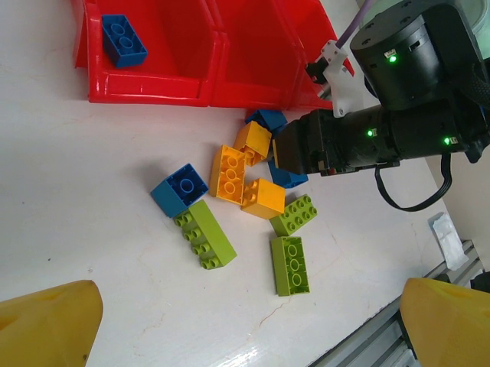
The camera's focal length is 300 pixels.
Query: Camera's-eye view: which sideways move, right or left, would carry the gripper clear of the blue square at column 179, row 189?
A) left B) right
Result: B
Query: Printing this photo line by line beginning at the top, would the blue lego at column 123, row 40 start printing later than the blue square at column 179, row 189?
A) yes B) no
Result: B
